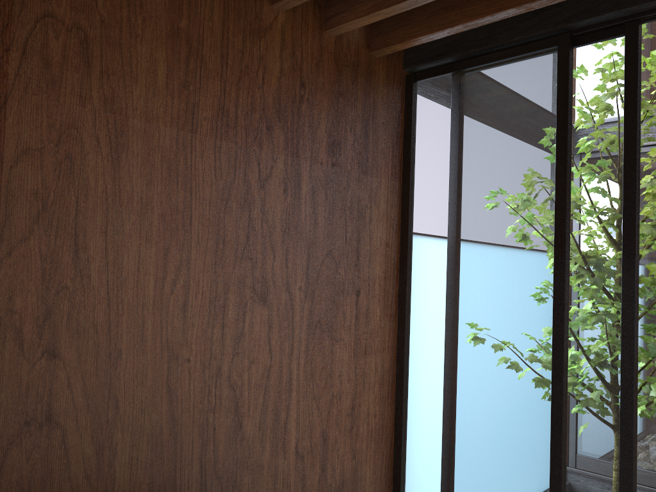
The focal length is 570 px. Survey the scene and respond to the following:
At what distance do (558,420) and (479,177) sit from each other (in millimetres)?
1009

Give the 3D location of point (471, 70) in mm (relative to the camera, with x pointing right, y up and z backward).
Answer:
(582, 775, -2459)

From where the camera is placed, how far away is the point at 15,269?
1.45m

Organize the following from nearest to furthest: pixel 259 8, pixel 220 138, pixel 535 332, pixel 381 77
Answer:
1. pixel 220 138
2. pixel 259 8
3. pixel 535 332
4. pixel 381 77

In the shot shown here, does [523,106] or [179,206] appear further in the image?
[523,106]

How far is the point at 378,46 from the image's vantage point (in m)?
2.45

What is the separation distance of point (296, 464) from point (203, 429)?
0.47 m

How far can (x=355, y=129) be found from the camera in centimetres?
242

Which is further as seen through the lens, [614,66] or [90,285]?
[614,66]

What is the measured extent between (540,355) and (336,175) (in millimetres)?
1067

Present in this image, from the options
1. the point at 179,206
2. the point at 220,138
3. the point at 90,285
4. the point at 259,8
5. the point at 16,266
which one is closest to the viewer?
the point at 16,266

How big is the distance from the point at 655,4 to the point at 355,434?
198 cm

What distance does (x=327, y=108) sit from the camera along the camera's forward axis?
2291 millimetres

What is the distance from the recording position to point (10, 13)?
4.74 feet

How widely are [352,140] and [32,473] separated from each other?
164 centimetres

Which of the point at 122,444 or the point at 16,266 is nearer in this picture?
the point at 16,266

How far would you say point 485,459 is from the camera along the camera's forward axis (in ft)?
7.57

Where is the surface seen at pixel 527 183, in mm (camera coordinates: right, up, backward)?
(755, 261, -2256)

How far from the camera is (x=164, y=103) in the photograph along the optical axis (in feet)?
5.78

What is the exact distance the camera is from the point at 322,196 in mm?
2270

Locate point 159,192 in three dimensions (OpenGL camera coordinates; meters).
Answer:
(-0.55, 0.17, -1.75)

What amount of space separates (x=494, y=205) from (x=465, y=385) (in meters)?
0.77

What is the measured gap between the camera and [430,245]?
2.55 meters
